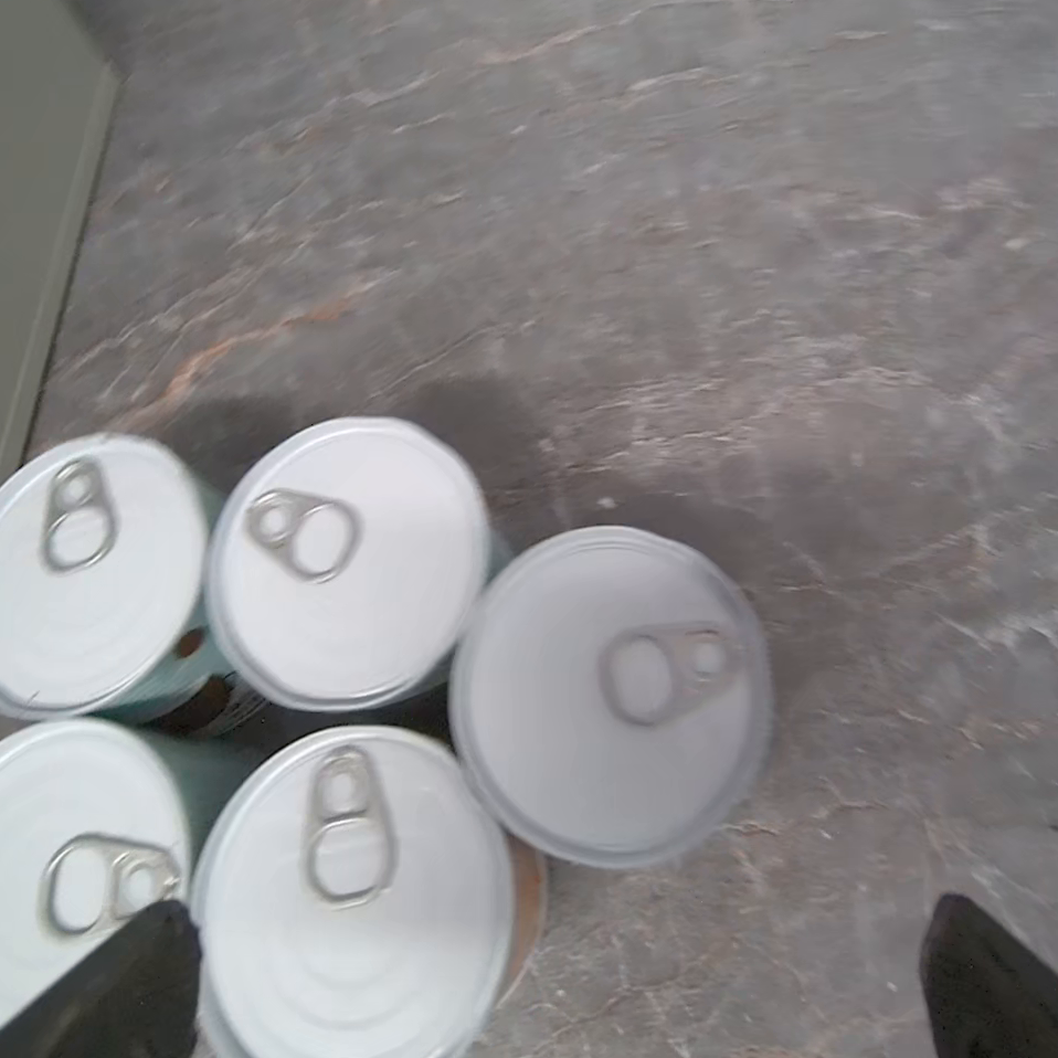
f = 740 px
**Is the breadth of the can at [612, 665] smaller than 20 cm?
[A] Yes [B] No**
[A]

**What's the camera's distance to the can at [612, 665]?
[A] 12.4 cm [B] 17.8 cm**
[B]

